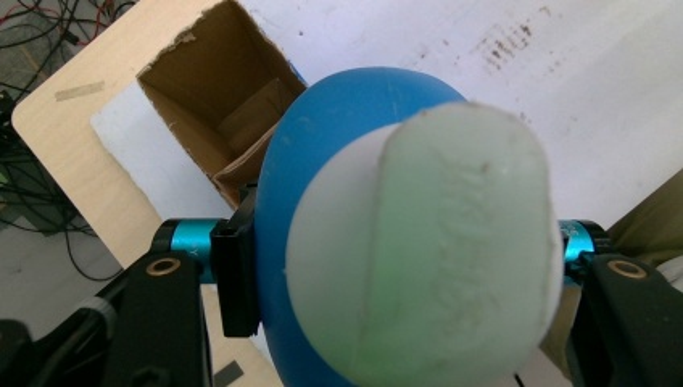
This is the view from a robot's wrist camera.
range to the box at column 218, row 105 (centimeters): 38.4
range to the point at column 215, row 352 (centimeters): 41.8
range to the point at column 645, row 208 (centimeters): 51.7
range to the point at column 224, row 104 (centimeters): 38.9
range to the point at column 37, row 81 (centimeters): 111.3
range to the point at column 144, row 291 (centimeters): 6.6
